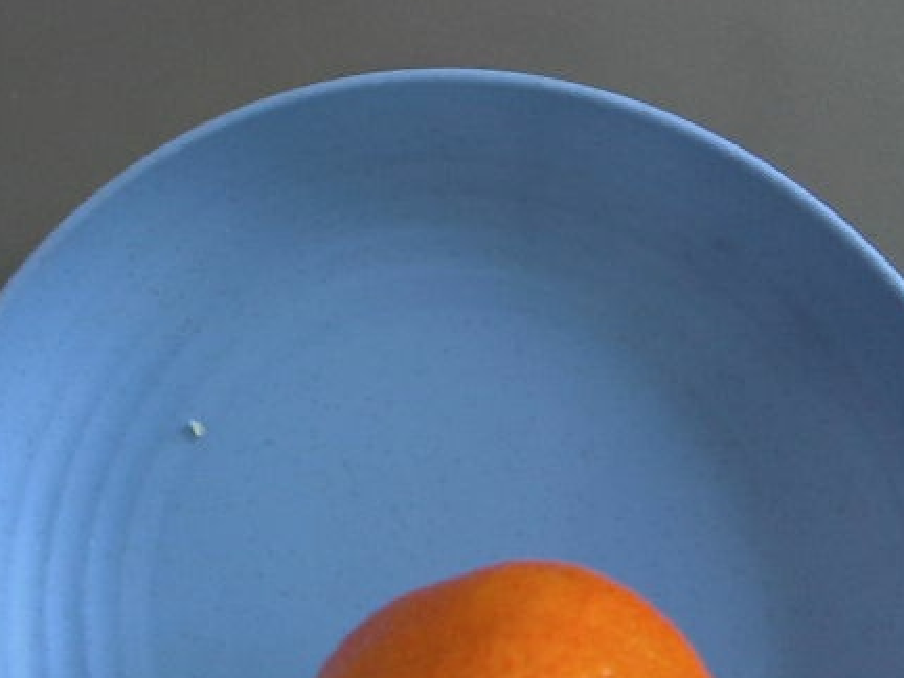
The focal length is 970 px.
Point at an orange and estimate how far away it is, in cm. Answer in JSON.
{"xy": [513, 656], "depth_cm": 12.3}
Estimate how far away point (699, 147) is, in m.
0.192
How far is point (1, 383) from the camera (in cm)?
20.3
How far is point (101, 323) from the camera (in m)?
0.209
